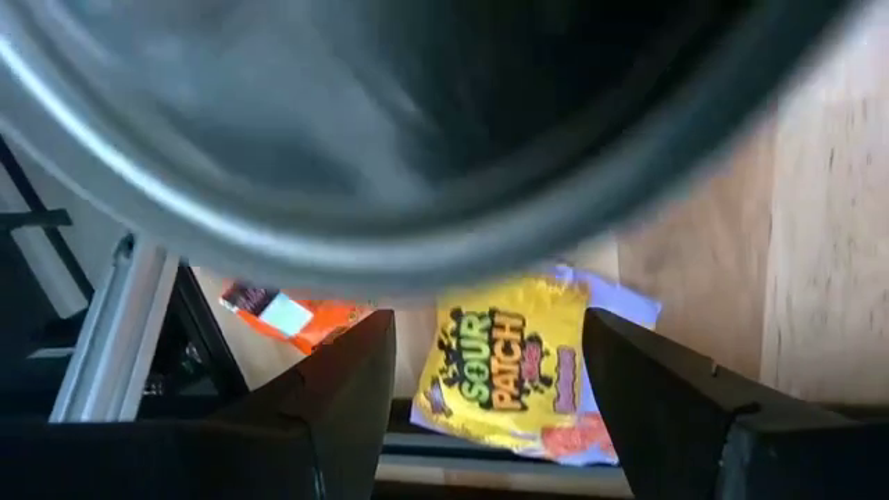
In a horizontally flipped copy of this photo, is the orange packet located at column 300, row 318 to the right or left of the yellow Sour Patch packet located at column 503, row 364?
right
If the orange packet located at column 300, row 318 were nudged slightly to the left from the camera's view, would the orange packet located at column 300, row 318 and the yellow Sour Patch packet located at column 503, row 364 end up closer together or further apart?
further apart
